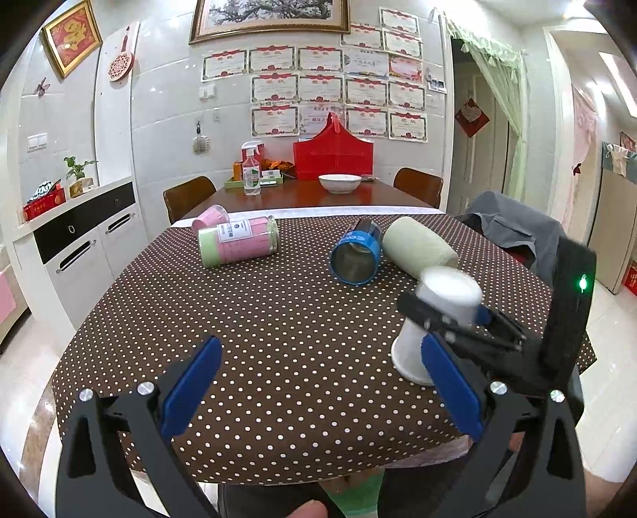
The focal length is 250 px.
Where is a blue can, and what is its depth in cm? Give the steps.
Pixel: (354, 259)
Edges: (342, 237), (377, 272)
Size in pixels = sqrt((377 - 342)^2 + (272 - 237)^2) = 49 px
Physical size ≈ 6.8 cm
Depth = focal length * physical size / size in pixels = 250 * 6.8 / 49 = 34.7 cm
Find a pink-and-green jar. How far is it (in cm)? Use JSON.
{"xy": [239, 243], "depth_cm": 37.8}
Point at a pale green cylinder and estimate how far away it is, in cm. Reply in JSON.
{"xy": [418, 247], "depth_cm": 32.4}
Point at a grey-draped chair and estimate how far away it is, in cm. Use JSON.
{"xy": [514, 235], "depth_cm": 61.4}
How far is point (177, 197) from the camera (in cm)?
82.8
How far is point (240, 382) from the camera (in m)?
0.200
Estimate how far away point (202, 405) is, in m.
0.172
